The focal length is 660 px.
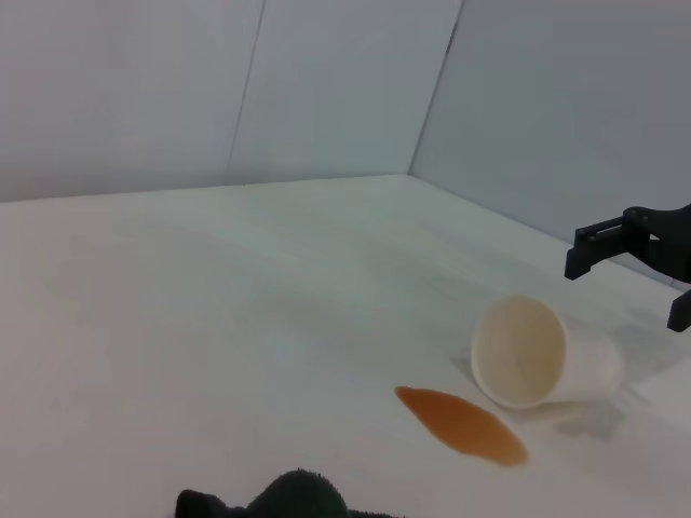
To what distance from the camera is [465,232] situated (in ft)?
2.55

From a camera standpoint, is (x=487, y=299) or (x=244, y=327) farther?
(x=487, y=299)

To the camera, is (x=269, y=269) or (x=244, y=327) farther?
(x=269, y=269)

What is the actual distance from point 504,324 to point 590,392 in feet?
0.23

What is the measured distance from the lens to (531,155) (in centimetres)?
88.1

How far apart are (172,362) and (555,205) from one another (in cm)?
65.6

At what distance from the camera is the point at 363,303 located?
0.50 m

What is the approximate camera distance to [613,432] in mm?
435

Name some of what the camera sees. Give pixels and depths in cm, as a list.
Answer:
- stain (462, 424): 38.4 cm

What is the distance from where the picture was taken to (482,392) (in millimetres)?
429

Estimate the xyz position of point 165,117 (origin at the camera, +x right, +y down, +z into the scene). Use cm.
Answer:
(-14.9, -12.6, 57.3)

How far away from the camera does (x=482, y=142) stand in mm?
915

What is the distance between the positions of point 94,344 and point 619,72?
0.71 m

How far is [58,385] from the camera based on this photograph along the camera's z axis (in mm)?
306

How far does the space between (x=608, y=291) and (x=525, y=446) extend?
0.40 metres

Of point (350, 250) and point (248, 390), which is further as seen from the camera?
point (350, 250)

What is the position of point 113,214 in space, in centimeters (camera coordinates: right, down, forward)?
(-17.1, -3.6, 50.4)

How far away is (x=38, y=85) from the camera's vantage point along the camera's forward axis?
471mm
